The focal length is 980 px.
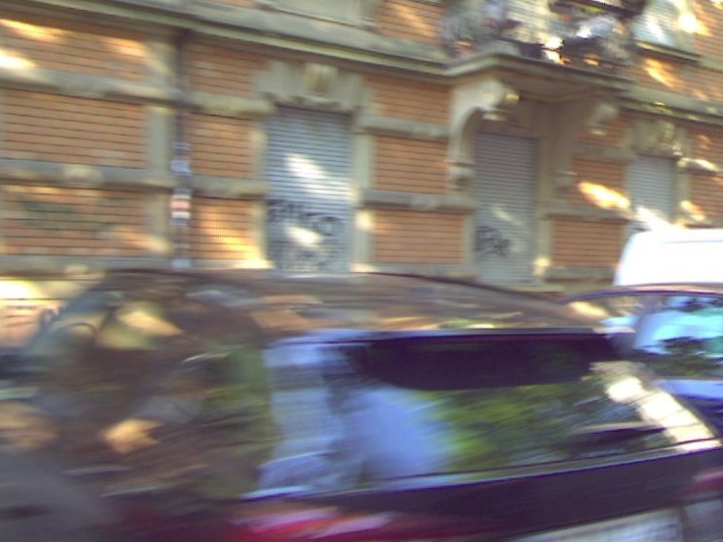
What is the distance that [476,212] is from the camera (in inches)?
492

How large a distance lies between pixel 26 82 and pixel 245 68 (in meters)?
2.19

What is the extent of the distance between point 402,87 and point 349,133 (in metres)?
0.85

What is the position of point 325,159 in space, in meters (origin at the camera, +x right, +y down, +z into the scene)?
(-0.36, -1.22, 11.38)

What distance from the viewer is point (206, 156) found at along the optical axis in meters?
10.5

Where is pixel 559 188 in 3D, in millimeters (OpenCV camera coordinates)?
(2674, -1081, 12939)

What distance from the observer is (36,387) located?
13.2 ft

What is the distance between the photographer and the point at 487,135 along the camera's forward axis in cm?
1258

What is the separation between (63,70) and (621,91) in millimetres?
7310

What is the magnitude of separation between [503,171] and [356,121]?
2331 millimetres

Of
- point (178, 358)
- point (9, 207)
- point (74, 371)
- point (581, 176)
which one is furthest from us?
point (581, 176)

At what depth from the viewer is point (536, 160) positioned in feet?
42.4

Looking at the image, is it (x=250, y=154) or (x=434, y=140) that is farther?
(x=434, y=140)

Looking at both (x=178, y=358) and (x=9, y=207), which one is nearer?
(x=178, y=358)

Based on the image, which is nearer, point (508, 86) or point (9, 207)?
point (9, 207)

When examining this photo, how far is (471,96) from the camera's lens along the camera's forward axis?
462 inches

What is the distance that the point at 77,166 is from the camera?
9.65 meters

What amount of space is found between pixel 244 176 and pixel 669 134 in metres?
6.78

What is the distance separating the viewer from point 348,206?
11514 millimetres

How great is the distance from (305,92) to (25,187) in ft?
10.0

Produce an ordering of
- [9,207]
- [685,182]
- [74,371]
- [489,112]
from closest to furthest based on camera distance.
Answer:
[74,371]
[9,207]
[489,112]
[685,182]

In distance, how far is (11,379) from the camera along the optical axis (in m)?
4.35

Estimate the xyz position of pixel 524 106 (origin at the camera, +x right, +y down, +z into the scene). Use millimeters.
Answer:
(2103, -2053, 12493)
